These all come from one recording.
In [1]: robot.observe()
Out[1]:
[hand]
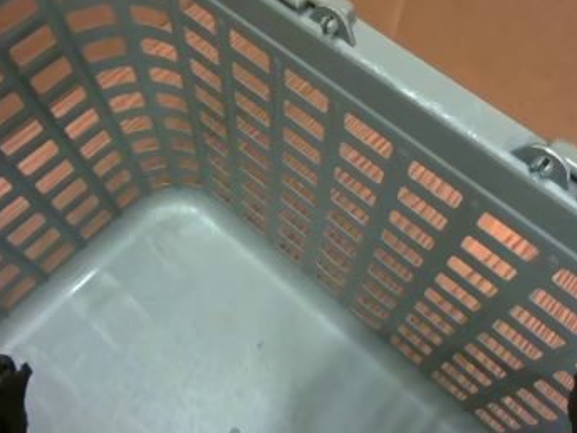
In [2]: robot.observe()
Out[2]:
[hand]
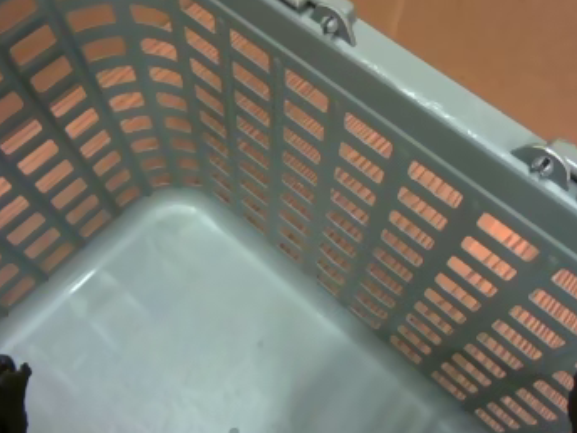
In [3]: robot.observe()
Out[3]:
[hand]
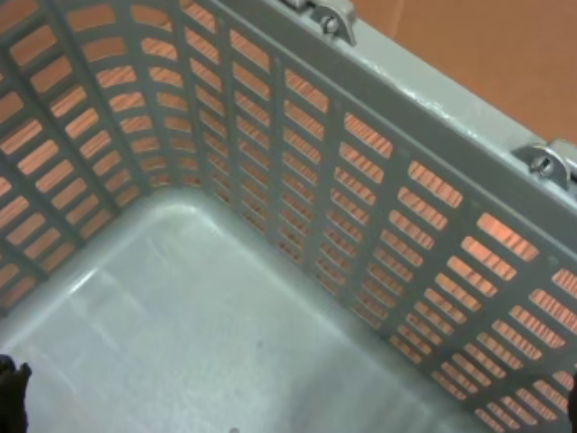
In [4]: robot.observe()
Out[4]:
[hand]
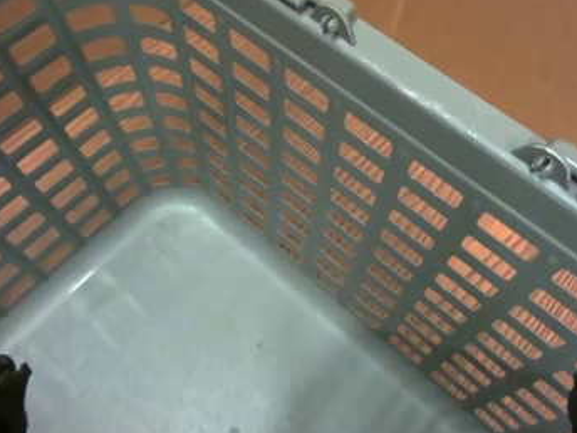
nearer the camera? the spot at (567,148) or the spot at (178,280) The spot at (567,148).
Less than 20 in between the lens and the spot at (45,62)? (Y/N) Y.
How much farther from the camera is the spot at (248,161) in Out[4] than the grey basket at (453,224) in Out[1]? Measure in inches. 5.2 in.
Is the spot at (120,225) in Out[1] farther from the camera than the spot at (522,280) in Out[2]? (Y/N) Y.
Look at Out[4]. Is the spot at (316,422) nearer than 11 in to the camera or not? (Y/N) N.
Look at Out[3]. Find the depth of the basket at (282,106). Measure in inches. 11.3 in.
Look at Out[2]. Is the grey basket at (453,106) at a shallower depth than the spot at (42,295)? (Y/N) Y.
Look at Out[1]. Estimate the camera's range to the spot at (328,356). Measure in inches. 15.8 in.
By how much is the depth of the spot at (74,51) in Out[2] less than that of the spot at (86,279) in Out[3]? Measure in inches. 5.2 in.
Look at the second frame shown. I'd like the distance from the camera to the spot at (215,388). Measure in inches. 16.3 in.
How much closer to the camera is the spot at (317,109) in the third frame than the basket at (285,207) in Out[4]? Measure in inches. 4.6 in.
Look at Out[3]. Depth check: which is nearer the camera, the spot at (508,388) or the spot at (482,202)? The spot at (482,202).
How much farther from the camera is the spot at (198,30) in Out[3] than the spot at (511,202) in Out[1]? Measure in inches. 3.6 in.
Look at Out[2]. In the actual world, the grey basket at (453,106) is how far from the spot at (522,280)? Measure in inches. 3.5 in.
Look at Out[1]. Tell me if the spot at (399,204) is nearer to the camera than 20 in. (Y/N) Y.
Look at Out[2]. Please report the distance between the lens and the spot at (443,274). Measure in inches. 11.2 in.
